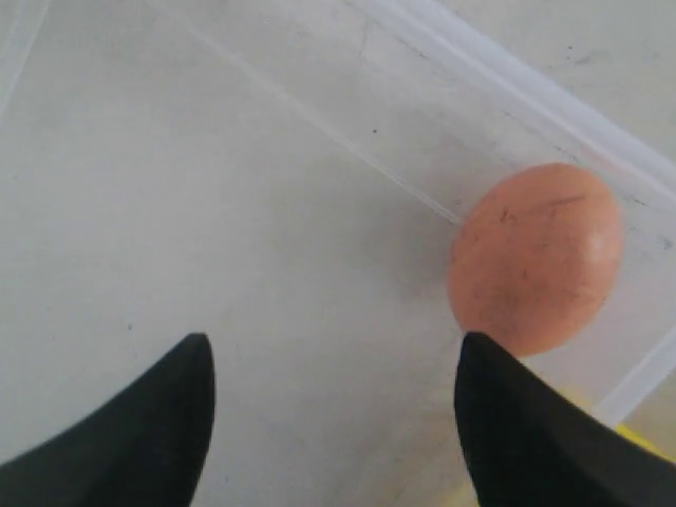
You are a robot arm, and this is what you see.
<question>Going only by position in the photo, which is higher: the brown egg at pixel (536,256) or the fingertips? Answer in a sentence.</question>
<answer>The brown egg at pixel (536,256) is higher in the photo.</answer>
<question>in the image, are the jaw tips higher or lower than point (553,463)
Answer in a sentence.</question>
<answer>The jaw tips are higher in the image.</answer>
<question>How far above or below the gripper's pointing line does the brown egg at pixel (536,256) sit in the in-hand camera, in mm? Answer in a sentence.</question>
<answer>On the wrist cam picture, the brown egg at pixel (536,256) is away from where the fingers aim, vertically, by 20 mm up.</answer>
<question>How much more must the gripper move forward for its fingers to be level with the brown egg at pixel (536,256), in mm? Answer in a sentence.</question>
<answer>The approach depth from the fingertips to the brown egg at pixel (536,256) is about 19 mm.</answer>
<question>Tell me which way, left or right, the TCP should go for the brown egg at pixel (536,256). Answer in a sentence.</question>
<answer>Aligning the TCP with the brown egg at pixel (536,256) requires a shift to the right.</answer>
